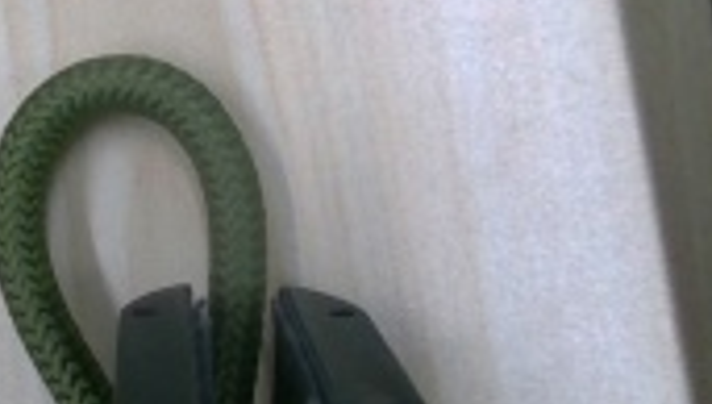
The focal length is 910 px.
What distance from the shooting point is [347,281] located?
11.3 centimetres

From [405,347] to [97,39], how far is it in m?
0.054

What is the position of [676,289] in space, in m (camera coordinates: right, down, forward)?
(0.036, 0.011, 0.114)

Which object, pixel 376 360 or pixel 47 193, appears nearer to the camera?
pixel 376 360

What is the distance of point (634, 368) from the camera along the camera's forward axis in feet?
0.374

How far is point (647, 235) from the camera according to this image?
0.114 metres

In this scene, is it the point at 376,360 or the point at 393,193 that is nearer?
the point at 376,360

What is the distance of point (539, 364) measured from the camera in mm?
114

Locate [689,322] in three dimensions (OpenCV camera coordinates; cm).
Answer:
(3.8, 1.4, 11.4)

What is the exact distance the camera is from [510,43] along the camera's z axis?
0.114 metres

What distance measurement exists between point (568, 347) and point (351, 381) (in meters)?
0.043

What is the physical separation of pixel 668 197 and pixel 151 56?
0.206 feet

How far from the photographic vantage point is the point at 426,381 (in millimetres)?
113

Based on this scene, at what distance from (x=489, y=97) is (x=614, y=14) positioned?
1.6 centimetres

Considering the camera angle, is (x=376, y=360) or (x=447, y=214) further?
(x=447, y=214)

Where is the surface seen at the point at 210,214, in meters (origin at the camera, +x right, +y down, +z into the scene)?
(-0.018, 0.001, 0.109)

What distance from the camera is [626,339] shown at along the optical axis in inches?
4.49

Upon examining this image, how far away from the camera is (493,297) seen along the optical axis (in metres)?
0.114

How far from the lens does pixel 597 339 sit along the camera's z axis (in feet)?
0.374
